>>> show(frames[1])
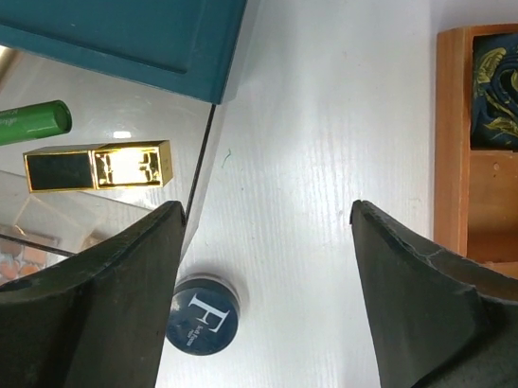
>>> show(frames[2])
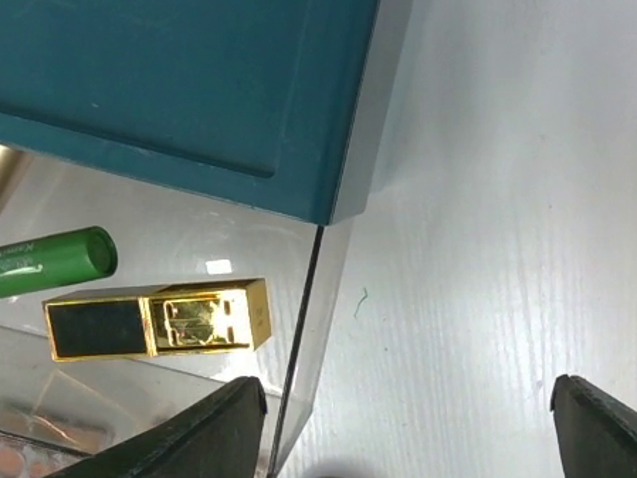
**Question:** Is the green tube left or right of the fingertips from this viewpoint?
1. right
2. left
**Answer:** 2

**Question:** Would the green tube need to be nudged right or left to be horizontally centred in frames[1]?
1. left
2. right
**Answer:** 2

